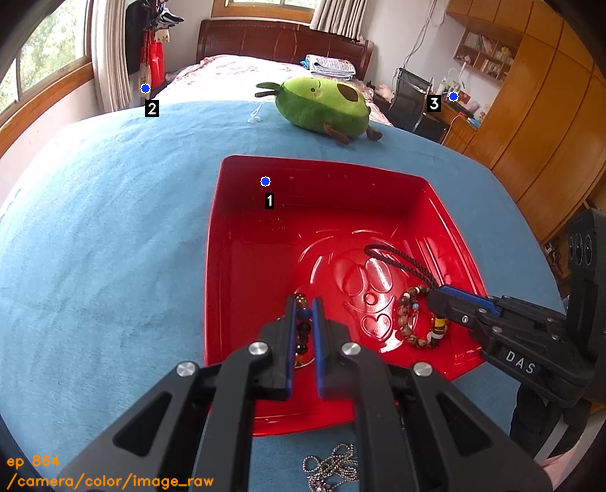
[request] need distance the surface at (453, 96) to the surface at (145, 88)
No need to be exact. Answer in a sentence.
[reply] Taking depth into account, the surface at (453, 96) and the surface at (145, 88) are 336 centimetres apart.
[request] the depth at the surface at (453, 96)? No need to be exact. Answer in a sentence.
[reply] The distance between the camera and the surface at (453, 96) comes out to 200 centimetres.
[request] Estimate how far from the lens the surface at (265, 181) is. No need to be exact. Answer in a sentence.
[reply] In camera coordinates, the surface at (265, 181) has a depth of 24 centimetres.
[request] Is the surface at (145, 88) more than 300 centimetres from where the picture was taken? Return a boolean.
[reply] false
